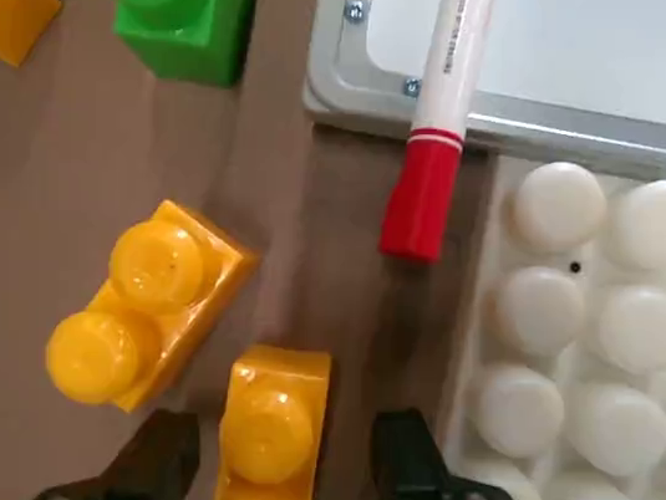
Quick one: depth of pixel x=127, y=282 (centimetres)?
12.9 cm
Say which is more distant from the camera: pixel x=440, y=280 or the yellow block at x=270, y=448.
pixel x=440, y=280
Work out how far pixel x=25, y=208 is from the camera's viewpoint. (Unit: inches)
7.3 in
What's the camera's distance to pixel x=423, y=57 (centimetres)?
15.8 cm
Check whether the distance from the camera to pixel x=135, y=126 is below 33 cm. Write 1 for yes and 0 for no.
1
